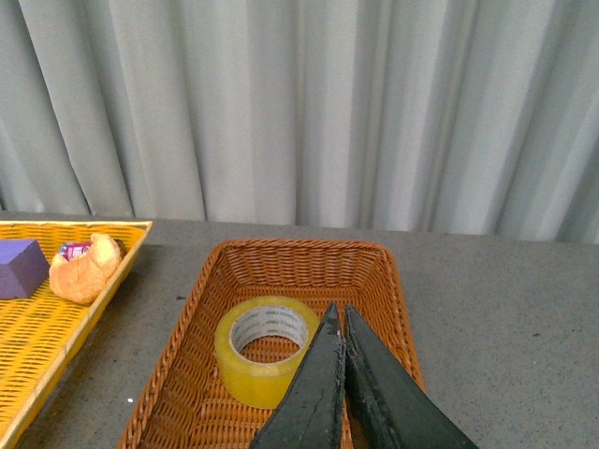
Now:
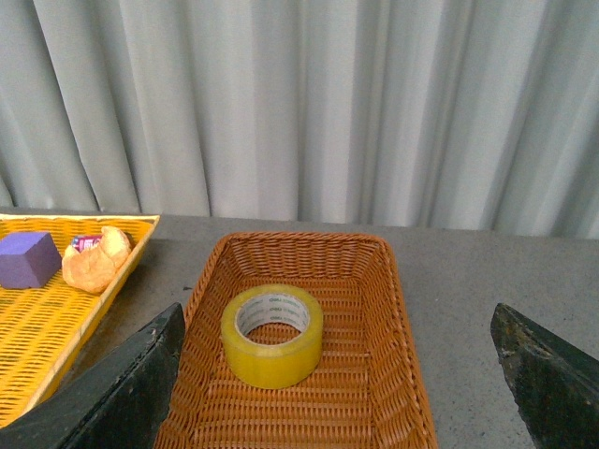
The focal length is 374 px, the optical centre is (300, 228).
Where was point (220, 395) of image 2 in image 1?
[214, 415]
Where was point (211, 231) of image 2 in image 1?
[207, 236]
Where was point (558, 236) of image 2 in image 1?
[564, 240]
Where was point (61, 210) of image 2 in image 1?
[51, 215]
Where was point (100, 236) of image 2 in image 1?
[90, 243]
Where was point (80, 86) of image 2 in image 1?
[69, 87]
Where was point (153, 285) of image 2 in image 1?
[146, 295]
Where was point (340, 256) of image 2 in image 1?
[339, 264]
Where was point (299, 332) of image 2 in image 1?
[296, 346]
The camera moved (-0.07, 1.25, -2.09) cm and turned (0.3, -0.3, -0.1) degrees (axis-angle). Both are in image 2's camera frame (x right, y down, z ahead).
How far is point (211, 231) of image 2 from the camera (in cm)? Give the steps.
Match in image 1: (207, 236)
Lens distortion: small
Without the rotation = (207, 236) rotated by (-0.3, 0.3, 0.1) degrees = (209, 238)
Disparity in y = 238 - 231 = 7 px, too small to triangulate
Estimated depth ≈ 67.6 cm
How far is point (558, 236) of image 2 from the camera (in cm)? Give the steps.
Match in image 1: (564, 240)
Lens distortion: small
Without the rotation = (564, 240) rotated by (-0.3, 0.3, 0.1) degrees = (567, 242)
Disparity in x = 567 - 558 = 9 px, too small to triangulate
Estimated depth ≈ 67.4 cm
